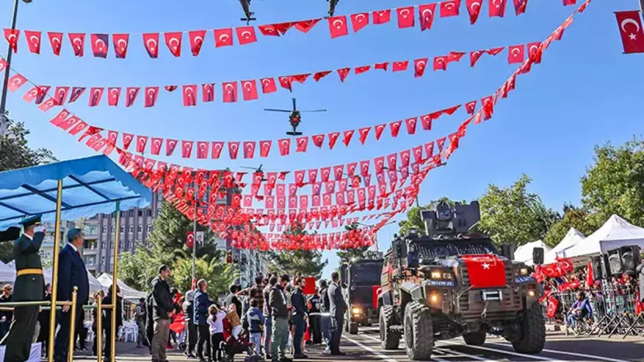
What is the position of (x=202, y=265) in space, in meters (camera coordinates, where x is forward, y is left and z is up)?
(47.00, 10.43, -7.36)

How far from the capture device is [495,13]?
895 centimetres

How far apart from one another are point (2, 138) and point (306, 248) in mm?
23050

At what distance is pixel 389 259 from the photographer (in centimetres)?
1502

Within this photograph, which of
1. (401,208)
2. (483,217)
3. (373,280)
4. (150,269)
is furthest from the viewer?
(150,269)

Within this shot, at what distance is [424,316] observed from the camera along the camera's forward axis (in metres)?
10.5

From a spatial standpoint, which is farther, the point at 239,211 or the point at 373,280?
the point at 239,211

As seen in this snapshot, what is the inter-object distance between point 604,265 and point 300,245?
22543 mm

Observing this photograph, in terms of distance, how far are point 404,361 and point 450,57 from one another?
6.35 meters

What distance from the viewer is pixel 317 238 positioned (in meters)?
35.8

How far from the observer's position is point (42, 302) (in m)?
6.44

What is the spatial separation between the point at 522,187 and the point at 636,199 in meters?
10.2

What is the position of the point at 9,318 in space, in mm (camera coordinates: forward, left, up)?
(12164, 7064, -3108)

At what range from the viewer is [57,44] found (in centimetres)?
982

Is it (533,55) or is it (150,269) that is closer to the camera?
(533,55)

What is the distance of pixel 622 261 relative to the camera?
46.6 ft

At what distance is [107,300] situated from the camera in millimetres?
12164

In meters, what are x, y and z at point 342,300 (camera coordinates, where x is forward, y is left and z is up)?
(13.56, -0.51, -3.01)

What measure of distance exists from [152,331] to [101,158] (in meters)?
7.44

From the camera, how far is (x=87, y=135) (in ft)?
48.3

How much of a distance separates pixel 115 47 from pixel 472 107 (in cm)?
857

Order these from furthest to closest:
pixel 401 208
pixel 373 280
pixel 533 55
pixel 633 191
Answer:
pixel 633 191, pixel 401 208, pixel 373 280, pixel 533 55
